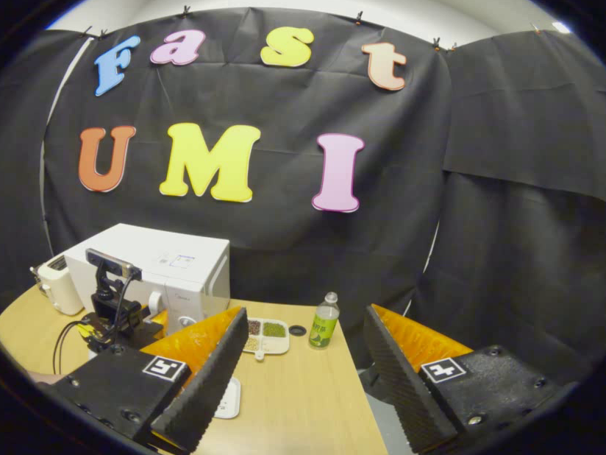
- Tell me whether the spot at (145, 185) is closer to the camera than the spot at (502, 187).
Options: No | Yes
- No
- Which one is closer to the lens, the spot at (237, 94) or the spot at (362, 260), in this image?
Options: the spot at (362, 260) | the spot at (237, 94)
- the spot at (237, 94)
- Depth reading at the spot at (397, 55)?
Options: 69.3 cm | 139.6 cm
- 69.3 cm
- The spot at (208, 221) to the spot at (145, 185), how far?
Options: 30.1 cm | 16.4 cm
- 30.1 cm
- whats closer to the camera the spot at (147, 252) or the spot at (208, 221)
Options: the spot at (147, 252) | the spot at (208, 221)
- the spot at (147, 252)
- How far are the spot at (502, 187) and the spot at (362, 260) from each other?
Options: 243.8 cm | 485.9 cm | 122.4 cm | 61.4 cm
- 61.4 cm
